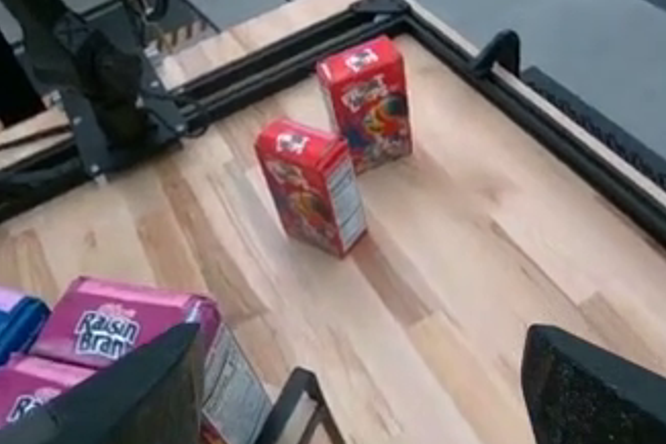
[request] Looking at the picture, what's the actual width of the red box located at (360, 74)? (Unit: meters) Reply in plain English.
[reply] For the red box located at (360, 74), the width is 0.077 meters.
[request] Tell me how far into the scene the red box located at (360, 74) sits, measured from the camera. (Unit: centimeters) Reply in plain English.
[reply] The range from the camera to the red box located at (360, 74) is 60.5 centimeters.
